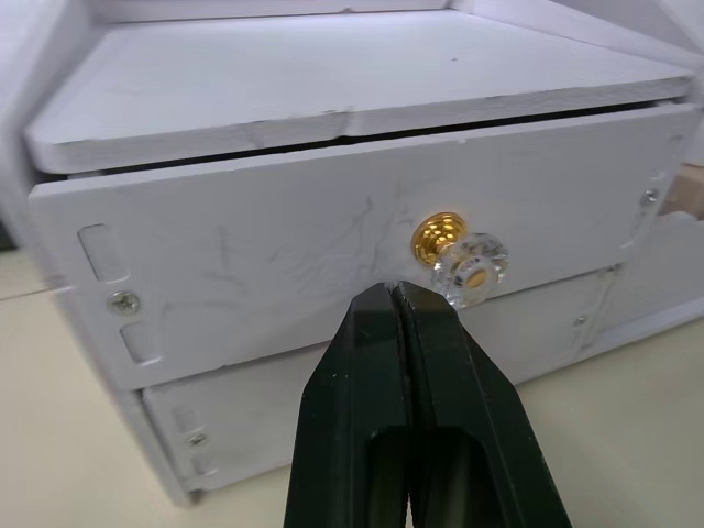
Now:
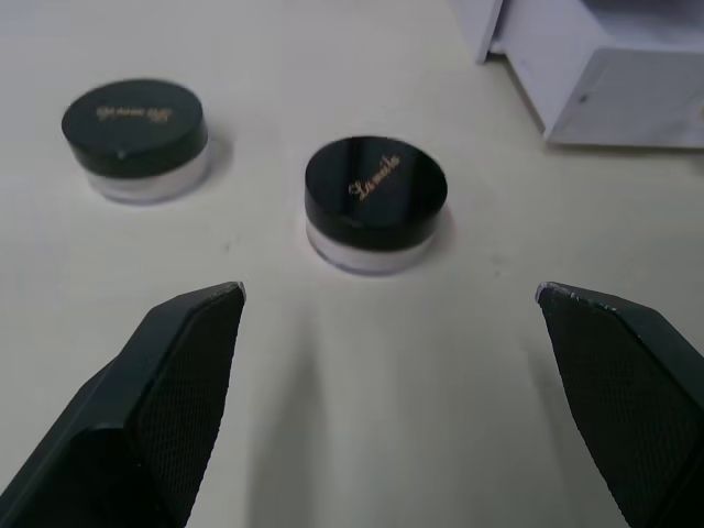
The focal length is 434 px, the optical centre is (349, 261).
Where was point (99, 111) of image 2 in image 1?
out of view
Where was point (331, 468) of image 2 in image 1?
out of view
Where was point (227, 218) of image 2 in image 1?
out of view
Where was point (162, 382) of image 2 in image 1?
on the gripper
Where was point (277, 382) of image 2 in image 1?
out of view
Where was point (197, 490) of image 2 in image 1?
on the gripper
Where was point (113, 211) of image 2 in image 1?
out of view
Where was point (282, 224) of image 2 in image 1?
out of view
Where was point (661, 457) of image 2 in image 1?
on the gripper
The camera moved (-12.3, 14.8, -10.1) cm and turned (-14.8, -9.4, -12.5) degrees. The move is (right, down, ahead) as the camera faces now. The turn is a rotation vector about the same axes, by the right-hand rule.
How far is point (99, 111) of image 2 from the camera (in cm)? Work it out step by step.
Match in image 1: out of view, so can't triangulate
Estimated depth ~ 17.7 cm
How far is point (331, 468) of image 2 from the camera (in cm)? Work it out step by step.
Match in image 1: out of view, so can't triangulate
Estimated depth ~ 12.3 cm
